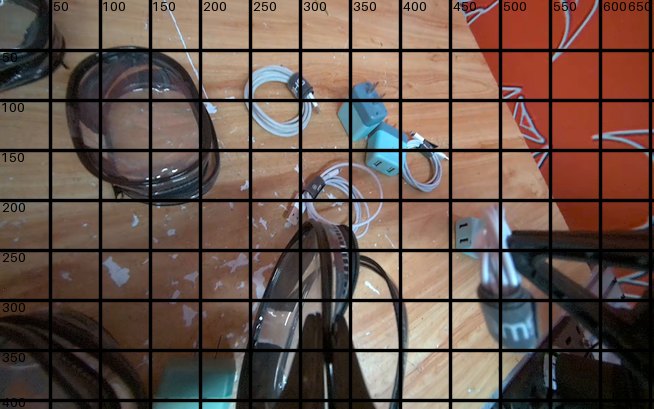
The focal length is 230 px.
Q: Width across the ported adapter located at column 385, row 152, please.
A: 47 mm.
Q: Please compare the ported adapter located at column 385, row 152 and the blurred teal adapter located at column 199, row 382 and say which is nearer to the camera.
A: The blurred teal adapter.
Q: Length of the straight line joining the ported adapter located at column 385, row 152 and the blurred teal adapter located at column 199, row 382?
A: 234 mm.
